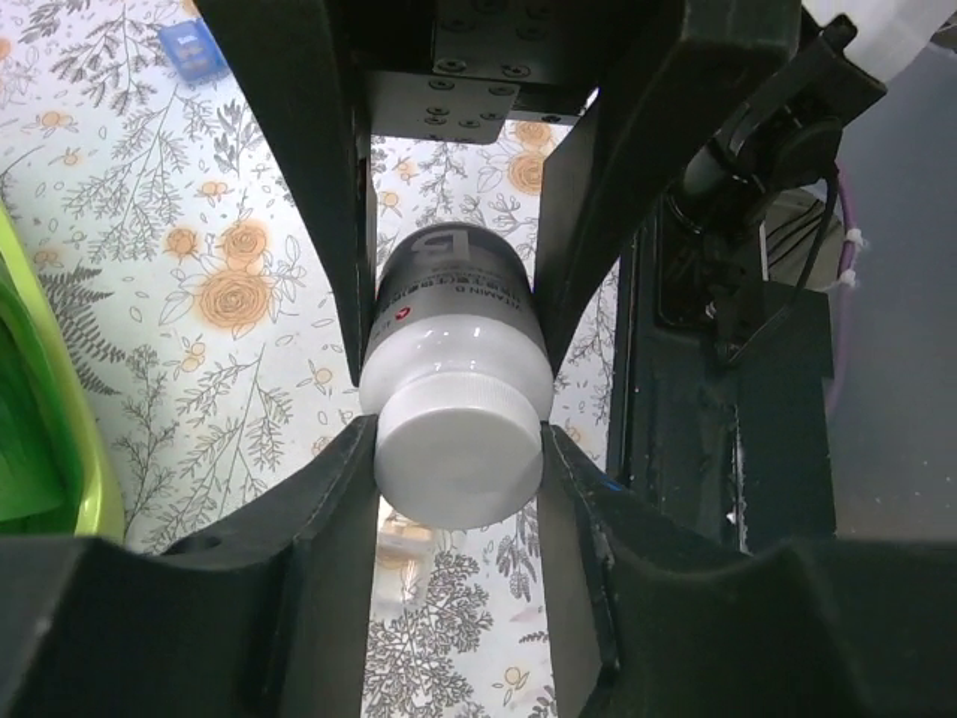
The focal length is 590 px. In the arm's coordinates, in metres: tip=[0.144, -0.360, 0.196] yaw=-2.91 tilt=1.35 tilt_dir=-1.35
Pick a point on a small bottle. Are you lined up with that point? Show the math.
Small bottle: at (456, 373)
Where the gripper would land if lowered vertically: (461, 435)
Error right in the image ≈ -0.003 m
Error up in the image ≈ 0.006 m
Image right, in the arm's axes = (cos(yaw), sin(yaw)) = (cos(-2.91), sin(-2.91)) = (-0.973, -0.230)
Image up, in the arm's axes = (-sin(yaw), cos(yaw)) = (0.230, -0.973)
Move = error right × image right + error up × image up = -0.003 × (-0.973, -0.230) + 0.006 × (0.230, -0.973) = (0.004, -0.005) m
Goal = tip + move = (0.144, -0.360) + (0.004, -0.005) = (0.148, -0.365) m
Length of the move = √(0.004² + (-0.005)²) = 0.006 m
Lined up (within 0.02 m)? 0.006 < 0.02, so yes
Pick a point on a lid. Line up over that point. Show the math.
Lid: at (459, 434)
Where the gripper would land if lowered vertically: (461, 435)
Error right in the image ≈ -0.002 m
Error up in the image ≈ -0.008 m
Image right, in the arm's axes = (cos(yaw), sin(yaw)) = (cos(-2.91), sin(-2.91)) = (-0.973, -0.230)
Image up, in the arm's axes = (-sin(yaw), cos(yaw)) = (0.230, -0.973)
Move = error right × image right + error up × image up = -0.002 × (-0.973, -0.230) + (-0.008) × (0.230, -0.973) = (0.000, 0.008) m
Goal = tip + move = (0.144, -0.360) + (0.000, 0.008) = (0.144, -0.352) m
Length of the move = √(0.000² + 0.008²) = 0.008 m
Lined up before the move (within 0.02 m)? 0.008 < 0.02, so yes
